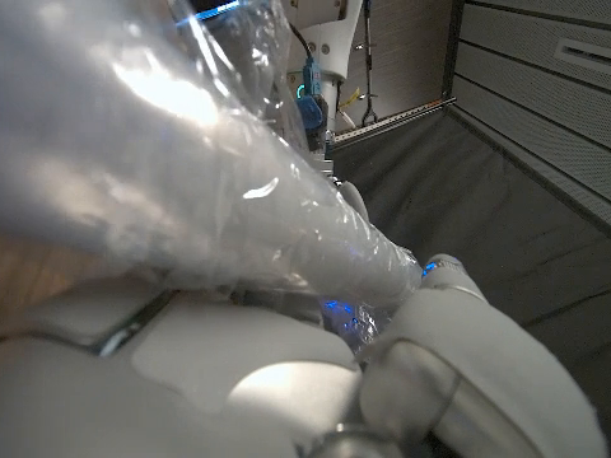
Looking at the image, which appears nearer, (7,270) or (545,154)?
(7,270)

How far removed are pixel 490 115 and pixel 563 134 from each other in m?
0.499

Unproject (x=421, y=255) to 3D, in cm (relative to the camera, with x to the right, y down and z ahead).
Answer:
(31.5, 6.7, 78.1)

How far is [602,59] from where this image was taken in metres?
1.296

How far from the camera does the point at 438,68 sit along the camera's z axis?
84.82 inches

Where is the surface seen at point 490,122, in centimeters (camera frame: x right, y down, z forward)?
(122.3, -64.7, 195.4)

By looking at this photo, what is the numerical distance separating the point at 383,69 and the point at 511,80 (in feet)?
2.495

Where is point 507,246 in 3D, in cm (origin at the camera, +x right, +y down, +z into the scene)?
(51.5, 4.2, 74.6)

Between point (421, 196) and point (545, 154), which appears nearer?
point (421, 196)

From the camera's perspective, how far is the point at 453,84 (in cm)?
221.0

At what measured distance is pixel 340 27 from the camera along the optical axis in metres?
0.265

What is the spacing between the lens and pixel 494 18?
172.0 centimetres

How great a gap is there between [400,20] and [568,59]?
0.929 m

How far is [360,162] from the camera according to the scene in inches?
44.09

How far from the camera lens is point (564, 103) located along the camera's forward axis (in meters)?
1.491

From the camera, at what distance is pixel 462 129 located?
3.565 feet

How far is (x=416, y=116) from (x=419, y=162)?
0.292 meters

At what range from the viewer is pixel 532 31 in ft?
5.052

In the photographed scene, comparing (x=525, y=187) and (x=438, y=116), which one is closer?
(x=525, y=187)

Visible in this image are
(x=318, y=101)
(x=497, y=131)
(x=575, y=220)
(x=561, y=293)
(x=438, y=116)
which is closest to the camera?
(x=318, y=101)

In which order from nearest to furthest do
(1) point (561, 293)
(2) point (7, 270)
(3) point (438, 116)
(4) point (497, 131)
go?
(2) point (7, 270) < (1) point (561, 293) < (3) point (438, 116) < (4) point (497, 131)

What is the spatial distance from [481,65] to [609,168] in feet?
3.077

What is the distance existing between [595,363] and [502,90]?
1747 millimetres
